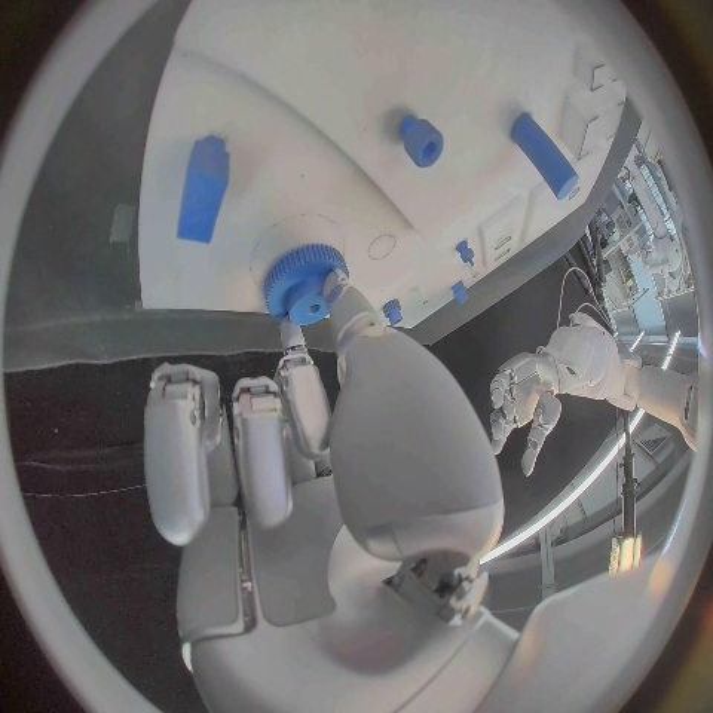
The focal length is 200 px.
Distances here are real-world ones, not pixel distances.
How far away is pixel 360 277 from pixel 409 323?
0.690 feet

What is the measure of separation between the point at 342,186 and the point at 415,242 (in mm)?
86

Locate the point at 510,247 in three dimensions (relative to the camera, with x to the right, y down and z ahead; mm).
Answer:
(208, -114, 197)

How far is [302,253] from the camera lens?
11.1 cm

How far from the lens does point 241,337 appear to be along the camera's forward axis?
17.8cm

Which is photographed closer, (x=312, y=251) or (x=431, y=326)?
(x=312, y=251)

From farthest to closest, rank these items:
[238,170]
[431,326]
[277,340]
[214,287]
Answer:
[431,326] → [277,340] → [214,287] → [238,170]

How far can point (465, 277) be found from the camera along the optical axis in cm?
25.9

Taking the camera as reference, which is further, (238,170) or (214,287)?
(214,287)

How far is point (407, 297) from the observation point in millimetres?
246

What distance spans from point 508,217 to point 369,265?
0.489 ft

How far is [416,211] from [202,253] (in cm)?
11.7

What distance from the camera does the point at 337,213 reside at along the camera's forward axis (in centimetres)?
10.0

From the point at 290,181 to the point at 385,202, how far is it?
5.7 cm

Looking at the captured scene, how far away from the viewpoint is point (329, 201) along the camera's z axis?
9.1 cm

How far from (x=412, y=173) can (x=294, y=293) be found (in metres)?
0.085

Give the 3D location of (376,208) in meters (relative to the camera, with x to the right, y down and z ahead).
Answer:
(0.016, -0.070, 0.106)

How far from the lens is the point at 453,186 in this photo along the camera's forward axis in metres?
0.090

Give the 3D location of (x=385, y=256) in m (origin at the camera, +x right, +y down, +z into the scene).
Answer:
(0.028, -0.065, 0.153)

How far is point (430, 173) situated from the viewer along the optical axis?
3.07 inches

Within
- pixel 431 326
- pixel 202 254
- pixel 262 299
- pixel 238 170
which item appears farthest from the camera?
pixel 431 326

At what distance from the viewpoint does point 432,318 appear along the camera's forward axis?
39.3 centimetres

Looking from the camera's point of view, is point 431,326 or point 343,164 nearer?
point 343,164
